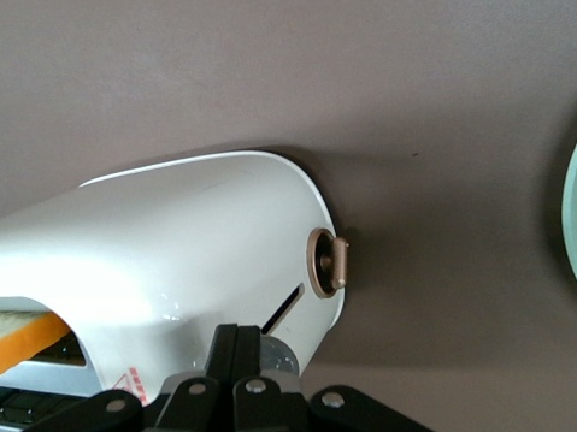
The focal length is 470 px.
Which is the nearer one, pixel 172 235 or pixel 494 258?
pixel 172 235

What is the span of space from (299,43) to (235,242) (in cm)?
13.3

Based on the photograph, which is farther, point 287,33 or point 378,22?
point 287,33

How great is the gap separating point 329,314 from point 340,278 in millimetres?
31

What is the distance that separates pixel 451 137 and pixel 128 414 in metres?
0.211

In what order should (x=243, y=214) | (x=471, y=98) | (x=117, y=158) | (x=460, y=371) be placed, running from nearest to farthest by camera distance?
(x=243, y=214) < (x=471, y=98) < (x=460, y=371) < (x=117, y=158)

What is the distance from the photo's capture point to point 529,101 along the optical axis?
232 mm

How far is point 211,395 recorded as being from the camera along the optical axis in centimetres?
11.3

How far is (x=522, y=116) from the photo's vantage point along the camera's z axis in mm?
235

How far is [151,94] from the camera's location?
0.322 metres

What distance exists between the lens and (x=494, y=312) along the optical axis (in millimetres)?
276

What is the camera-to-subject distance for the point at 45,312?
203mm

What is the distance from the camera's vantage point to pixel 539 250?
25.4 centimetres

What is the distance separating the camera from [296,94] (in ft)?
0.914

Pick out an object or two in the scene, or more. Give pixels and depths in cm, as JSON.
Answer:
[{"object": "round brass dial", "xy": [327, 262], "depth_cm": 26.0}, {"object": "pale grey toaster button", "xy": [283, 356], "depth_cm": 15.9}]

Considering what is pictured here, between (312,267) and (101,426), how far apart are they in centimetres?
15.8

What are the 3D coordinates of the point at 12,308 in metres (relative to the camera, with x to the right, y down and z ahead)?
(-0.125, 0.042, 0.208)

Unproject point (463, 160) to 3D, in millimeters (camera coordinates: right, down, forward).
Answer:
(95, -30, 254)
